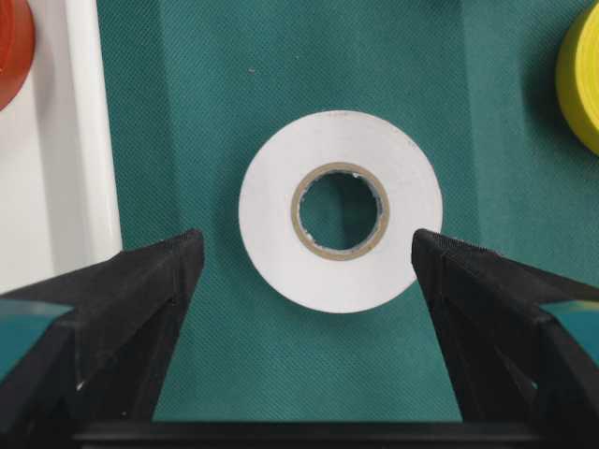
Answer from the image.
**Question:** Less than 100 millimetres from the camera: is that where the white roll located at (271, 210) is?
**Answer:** no

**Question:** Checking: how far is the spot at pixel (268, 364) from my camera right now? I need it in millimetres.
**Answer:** 241 millimetres from the camera.

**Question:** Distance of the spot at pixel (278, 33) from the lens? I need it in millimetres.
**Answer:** 241 millimetres, roughly.

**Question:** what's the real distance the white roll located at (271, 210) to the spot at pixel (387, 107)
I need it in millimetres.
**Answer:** roughly 65 millimetres

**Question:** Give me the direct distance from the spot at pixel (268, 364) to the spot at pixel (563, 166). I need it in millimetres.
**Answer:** Close to 144 millimetres.

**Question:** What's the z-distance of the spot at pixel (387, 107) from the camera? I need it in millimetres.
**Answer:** Approximately 241 millimetres.

